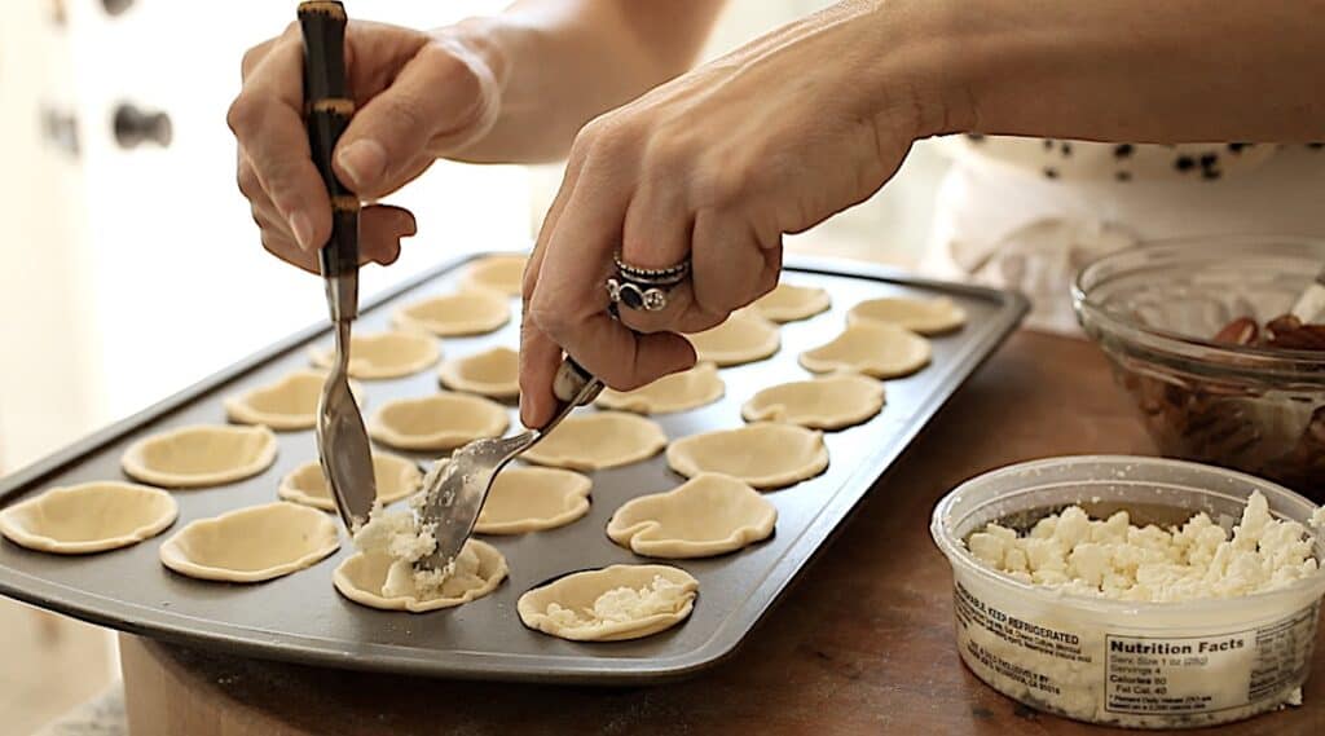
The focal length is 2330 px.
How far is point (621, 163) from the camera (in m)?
0.640
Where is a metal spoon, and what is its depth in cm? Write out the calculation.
Location: (481, 468)
Edges: (416, 567), (585, 371)
Size in pixels = √((585 − 416)² + (567 − 371)²) = 259 px
Real size ≈ 8.1 cm
Depth = focal length × real size / size in pixels = 2330 × 8.1 / 259 = 72.9 cm
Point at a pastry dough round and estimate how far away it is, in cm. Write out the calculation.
Location: (611, 603)
Edges: (519, 613), (698, 591)
Size in pixels = √((698 − 519)² + (613 − 591)²) = 180 px
Real size ≈ 5.4 cm
Depth = focal length × real size / size in pixels = 2330 × 5.4 / 180 = 69.9 cm
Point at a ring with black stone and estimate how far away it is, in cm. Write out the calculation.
Location: (645, 285)
Edges: (607, 291), (689, 272)
Size in pixels = √((689 − 607)² + (291 − 272)²) = 84 px
Real size ≈ 2.3 cm
Depth = focal length × real size / size in pixels = 2330 × 2.3 / 84 = 63.8 cm
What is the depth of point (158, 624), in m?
0.692
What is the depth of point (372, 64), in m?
0.796
